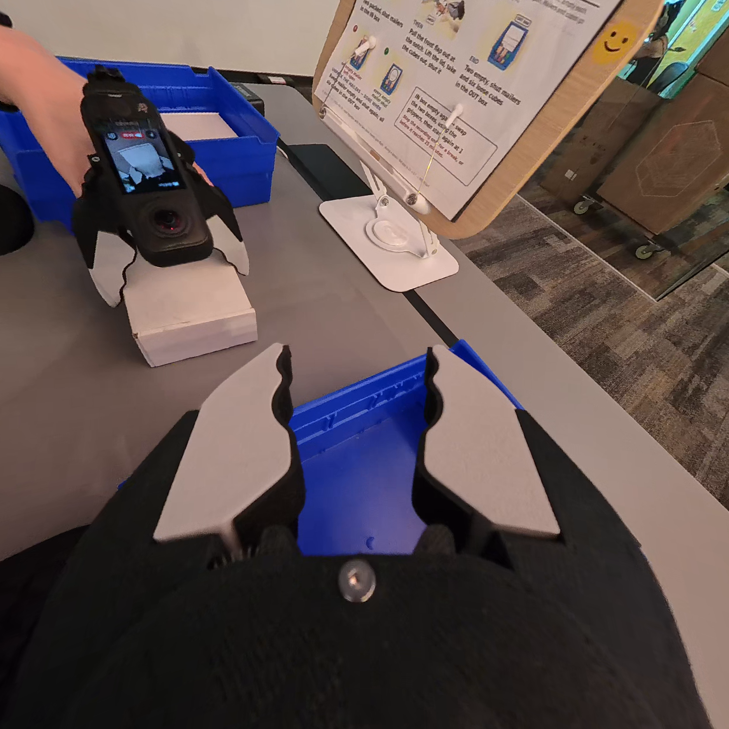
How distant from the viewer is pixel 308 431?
9.98 inches

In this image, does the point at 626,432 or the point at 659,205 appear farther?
the point at 659,205

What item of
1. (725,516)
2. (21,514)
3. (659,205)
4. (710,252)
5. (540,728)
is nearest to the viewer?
(540,728)

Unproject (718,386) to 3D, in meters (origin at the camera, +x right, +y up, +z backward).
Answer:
(1.981, -0.119, -1.776)

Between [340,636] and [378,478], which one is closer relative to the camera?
[340,636]

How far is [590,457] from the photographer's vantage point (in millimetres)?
392

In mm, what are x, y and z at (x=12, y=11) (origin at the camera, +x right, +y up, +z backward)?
(-1947, 1954, -1695)

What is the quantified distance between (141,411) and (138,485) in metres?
0.273

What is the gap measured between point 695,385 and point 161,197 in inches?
97.26

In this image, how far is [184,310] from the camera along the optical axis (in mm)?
298

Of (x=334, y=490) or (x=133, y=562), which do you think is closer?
(x=133, y=562)

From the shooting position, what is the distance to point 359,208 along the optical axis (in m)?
0.554

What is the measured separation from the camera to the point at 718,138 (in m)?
1.861

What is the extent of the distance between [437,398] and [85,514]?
0.976ft

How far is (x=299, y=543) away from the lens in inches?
10.39

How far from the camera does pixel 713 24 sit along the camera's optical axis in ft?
9.623

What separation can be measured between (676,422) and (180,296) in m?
2.104

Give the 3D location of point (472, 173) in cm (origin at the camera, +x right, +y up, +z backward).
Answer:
(10.8, 19.2, -31.4)

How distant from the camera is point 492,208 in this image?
0.310m

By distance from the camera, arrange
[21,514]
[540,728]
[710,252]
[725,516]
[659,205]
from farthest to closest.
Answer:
[710,252] > [659,205] > [725,516] > [21,514] > [540,728]

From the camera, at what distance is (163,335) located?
0.286m

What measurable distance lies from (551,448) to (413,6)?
464 millimetres

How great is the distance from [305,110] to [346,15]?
399 mm
